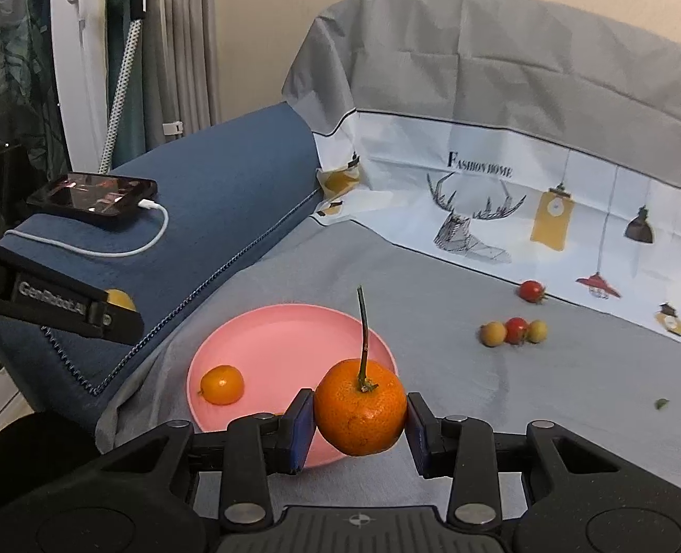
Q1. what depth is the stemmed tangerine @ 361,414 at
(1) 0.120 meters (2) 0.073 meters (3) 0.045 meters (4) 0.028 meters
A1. (1) 0.120 meters

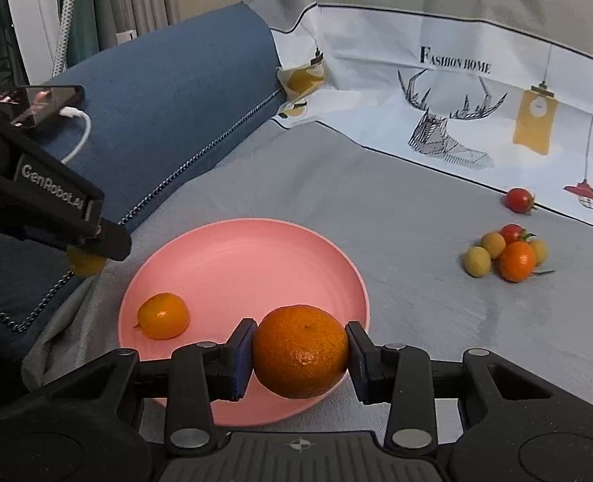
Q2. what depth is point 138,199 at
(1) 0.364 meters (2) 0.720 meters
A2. (1) 0.364 meters

